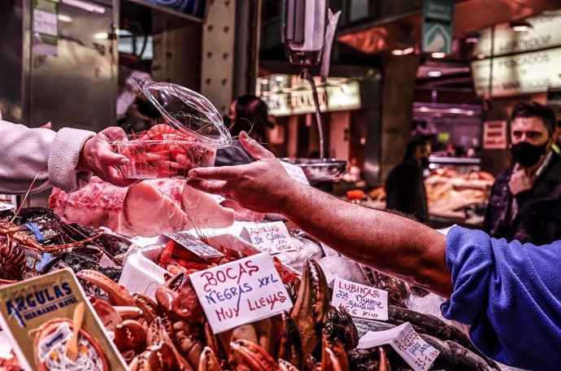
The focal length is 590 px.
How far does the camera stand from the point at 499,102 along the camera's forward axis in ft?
29.2

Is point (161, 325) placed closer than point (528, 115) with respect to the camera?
Yes

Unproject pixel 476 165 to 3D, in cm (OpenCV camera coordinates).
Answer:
(423, -43, 1280)

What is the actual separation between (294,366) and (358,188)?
28.2ft

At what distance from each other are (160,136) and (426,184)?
8.11 m

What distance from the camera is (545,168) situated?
169 inches

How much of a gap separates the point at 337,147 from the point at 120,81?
905cm

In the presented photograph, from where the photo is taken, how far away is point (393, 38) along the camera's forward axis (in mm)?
8359

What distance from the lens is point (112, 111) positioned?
165 inches

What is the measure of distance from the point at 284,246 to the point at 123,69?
4.38m

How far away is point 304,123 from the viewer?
16.8 meters

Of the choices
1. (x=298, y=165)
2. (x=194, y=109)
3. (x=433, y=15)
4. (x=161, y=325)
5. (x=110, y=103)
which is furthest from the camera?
(x=433, y=15)

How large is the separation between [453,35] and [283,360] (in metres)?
7.63

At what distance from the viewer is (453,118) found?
944 inches

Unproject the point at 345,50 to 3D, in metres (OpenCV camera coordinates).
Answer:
(1.39, -2.87, 12.52)

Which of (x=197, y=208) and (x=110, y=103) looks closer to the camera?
(x=197, y=208)

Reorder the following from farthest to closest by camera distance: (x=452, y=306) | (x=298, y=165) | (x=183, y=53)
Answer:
1. (x=183, y=53)
2. (x=298, y=165)
3. (x=452, y=306)

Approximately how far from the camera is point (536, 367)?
4.58ft

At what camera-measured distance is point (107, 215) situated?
222 cm

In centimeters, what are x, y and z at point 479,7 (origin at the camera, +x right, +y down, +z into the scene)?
(222, -198, 659)

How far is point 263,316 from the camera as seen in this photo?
1.13m

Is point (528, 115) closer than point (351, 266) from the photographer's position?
No

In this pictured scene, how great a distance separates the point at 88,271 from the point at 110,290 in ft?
0.21
